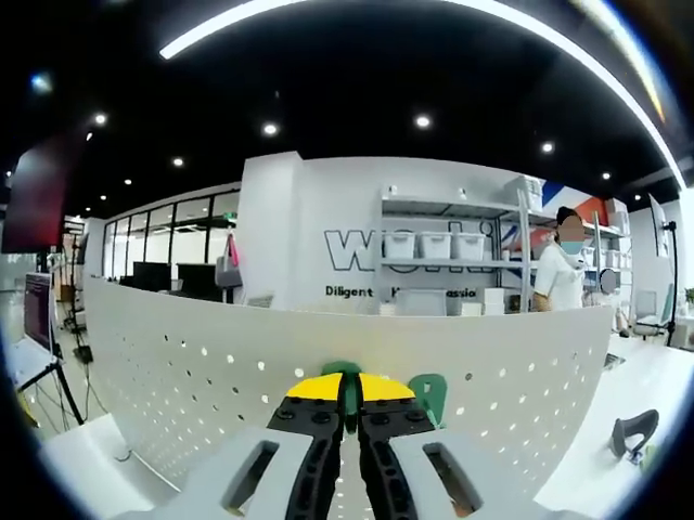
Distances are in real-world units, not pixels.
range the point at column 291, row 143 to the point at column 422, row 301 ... 2.61 metres
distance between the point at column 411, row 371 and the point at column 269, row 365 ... 0.09 metres
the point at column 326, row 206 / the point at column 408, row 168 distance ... 1.09 metres
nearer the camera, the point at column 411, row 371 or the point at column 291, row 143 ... the point at column 411, row 371
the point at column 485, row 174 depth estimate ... 2.42 metres
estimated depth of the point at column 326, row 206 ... 2.60 metres
